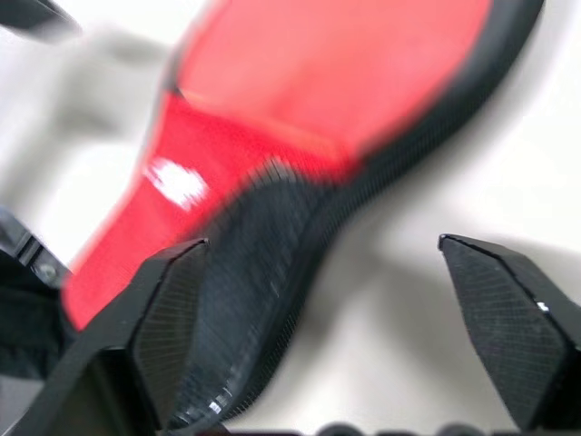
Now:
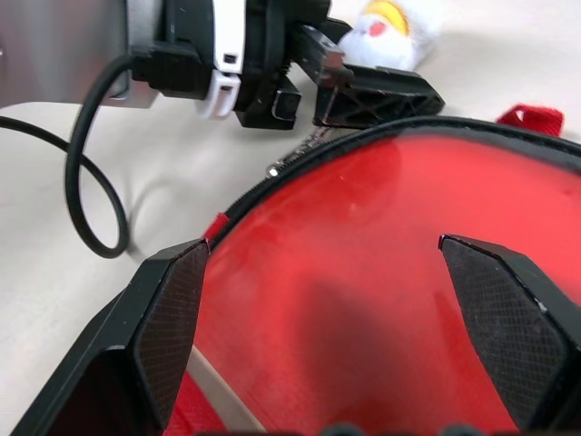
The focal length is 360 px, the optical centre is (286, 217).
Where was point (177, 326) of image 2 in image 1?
on the gripper
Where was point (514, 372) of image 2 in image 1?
on the gripper
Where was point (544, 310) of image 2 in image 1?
on the gripper
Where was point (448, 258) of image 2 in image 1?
on the gripper
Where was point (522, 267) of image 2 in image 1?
on the gripper
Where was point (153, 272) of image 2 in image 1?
on the gripper
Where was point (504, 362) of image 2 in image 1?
on the gripper
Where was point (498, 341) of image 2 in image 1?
on the gripper
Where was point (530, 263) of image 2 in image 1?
on the gripper
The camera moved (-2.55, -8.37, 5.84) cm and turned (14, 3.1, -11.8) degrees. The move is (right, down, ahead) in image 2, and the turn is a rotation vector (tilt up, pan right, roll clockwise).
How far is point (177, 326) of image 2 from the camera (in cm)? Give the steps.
In image 1: it moves with the camera, so can't triangulate
Depth ≈ 7.6 cm
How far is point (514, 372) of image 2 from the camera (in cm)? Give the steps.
In image 1: it moves with the camera, so can't triangulate
Depth ≈ 7.1 cm
